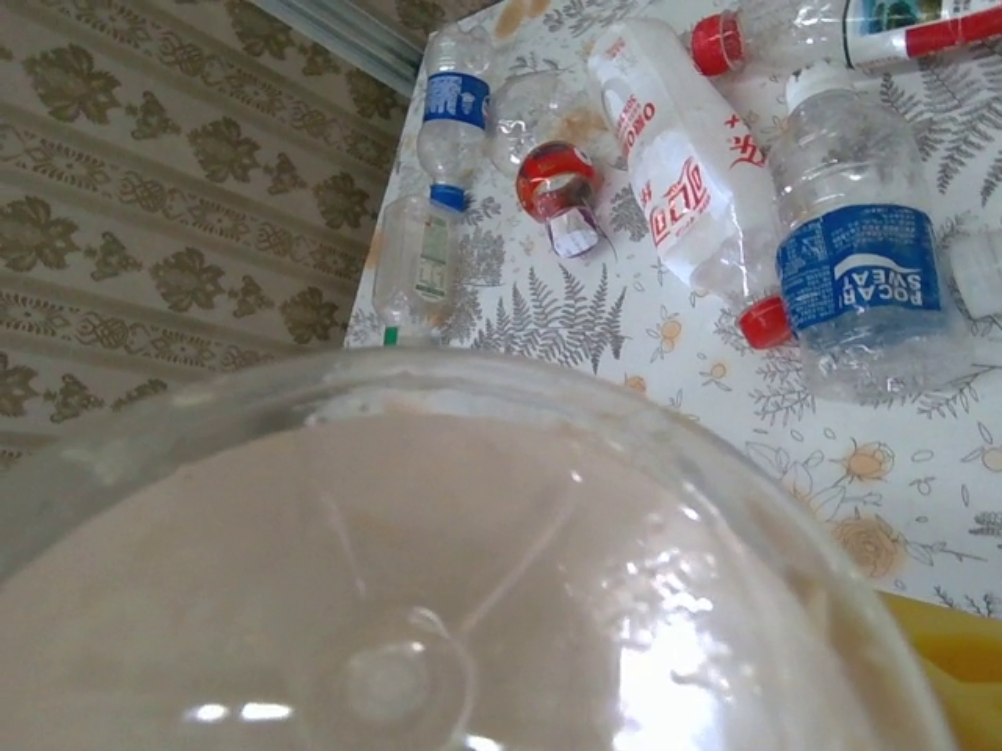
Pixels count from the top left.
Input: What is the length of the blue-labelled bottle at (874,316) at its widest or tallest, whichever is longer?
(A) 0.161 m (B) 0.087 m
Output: A
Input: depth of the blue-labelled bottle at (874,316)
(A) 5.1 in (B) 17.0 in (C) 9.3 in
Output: C
